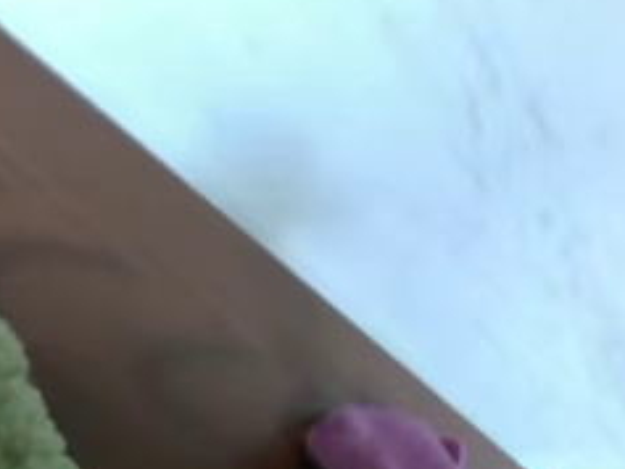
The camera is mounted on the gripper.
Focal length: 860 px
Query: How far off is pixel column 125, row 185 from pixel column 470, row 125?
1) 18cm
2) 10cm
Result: 1
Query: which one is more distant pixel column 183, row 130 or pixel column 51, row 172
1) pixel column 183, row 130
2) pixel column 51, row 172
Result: 1
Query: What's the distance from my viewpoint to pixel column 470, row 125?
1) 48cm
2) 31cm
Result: 1
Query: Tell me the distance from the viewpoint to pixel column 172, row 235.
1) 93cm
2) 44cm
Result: 2
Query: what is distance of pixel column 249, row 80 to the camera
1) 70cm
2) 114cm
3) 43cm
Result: 3
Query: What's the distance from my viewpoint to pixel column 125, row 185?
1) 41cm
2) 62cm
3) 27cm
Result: 1
